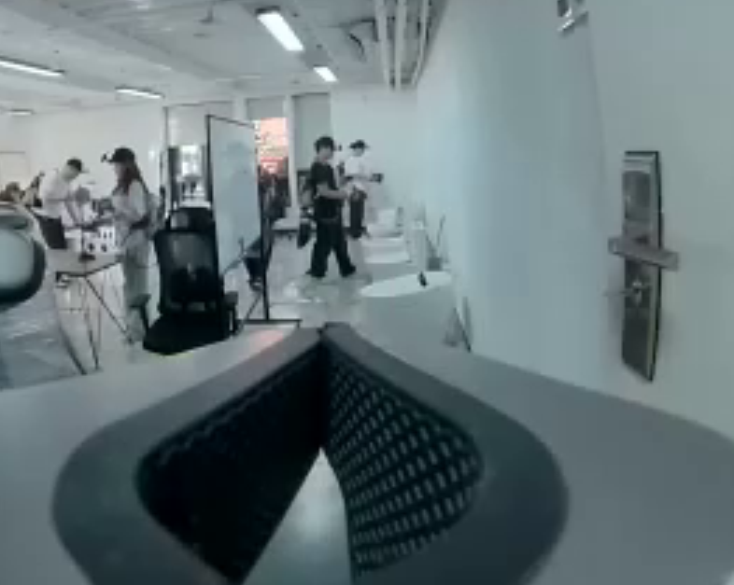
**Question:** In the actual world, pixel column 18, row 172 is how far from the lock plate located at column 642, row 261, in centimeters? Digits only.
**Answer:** 527.5

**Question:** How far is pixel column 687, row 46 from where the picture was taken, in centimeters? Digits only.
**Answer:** 39.5

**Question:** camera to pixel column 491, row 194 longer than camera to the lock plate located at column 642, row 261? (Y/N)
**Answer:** Y

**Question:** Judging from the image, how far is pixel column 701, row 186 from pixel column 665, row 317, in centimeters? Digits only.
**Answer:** 19.8

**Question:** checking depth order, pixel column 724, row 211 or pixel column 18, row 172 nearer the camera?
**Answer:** pixel column 724, row 211

